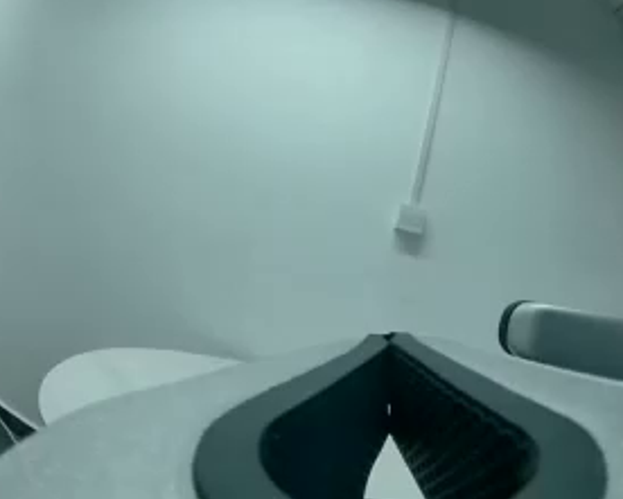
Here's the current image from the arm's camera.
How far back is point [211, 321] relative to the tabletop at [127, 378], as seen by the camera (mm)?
343

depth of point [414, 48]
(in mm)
1091

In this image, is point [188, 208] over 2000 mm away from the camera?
no

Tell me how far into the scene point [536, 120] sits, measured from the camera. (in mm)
1061

